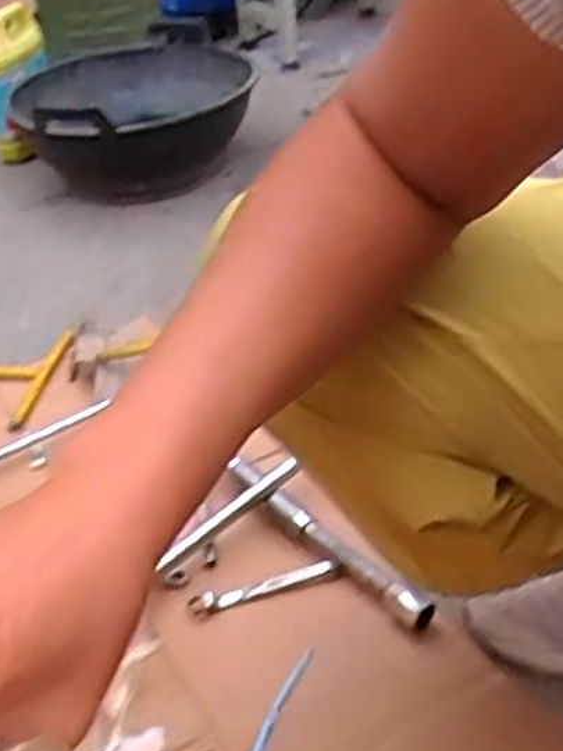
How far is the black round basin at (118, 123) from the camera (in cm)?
141.0
